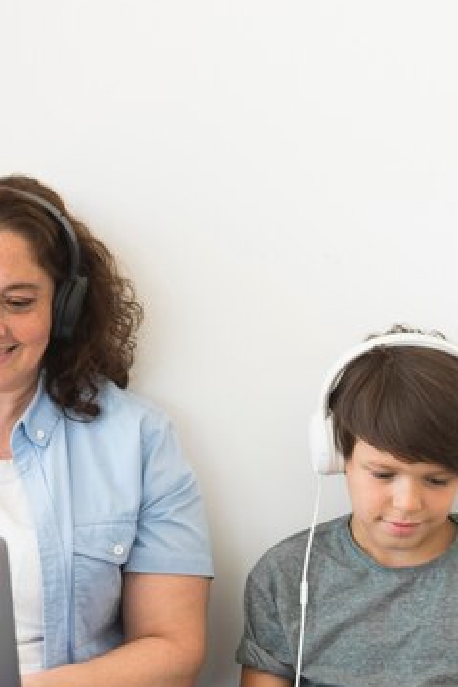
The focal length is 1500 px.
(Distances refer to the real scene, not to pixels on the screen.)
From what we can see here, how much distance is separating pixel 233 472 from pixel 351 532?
0.21 meters

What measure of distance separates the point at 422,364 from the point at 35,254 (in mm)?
476

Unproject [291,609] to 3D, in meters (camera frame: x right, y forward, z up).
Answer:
(0.07, 1.83, -0.32)

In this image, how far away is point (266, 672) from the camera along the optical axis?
1.83 meters

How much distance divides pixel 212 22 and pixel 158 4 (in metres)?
0.07

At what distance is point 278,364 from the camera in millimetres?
1957

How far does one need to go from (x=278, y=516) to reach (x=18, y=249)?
0.51 meters

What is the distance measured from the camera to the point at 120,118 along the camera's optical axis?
75.8 inches

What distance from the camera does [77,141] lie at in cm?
193

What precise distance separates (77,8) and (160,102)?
162 mm

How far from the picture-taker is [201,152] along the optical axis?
192cm

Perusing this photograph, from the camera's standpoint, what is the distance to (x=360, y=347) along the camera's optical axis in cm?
171

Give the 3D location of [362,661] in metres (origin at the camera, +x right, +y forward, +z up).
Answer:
(0.16, 1.78, -0.37)

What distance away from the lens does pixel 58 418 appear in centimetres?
186

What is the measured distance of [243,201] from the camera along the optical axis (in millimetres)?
1930

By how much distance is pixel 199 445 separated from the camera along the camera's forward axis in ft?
6.50

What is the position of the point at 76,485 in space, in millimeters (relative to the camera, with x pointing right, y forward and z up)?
(-187, 1842, -174)

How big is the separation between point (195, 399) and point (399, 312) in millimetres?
288
